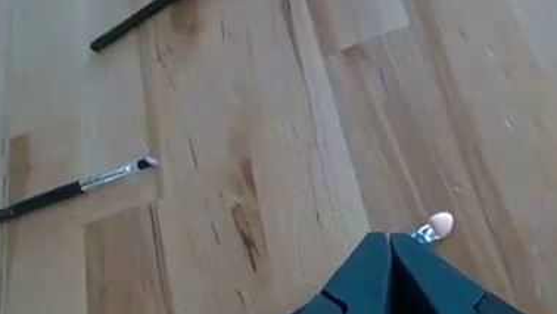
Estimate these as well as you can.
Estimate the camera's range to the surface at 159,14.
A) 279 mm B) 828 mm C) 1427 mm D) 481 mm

A) 279 mm

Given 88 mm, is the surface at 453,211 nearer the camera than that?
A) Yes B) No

B) No

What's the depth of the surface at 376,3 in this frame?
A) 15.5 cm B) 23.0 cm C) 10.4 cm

B) 23.0 cm

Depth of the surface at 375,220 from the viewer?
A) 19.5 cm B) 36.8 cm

A) 19.5 cm

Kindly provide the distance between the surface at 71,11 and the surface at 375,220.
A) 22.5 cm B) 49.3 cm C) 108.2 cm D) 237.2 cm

A) 22.5 cm

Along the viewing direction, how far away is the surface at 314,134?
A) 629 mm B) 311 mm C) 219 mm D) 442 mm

C) 219 mm

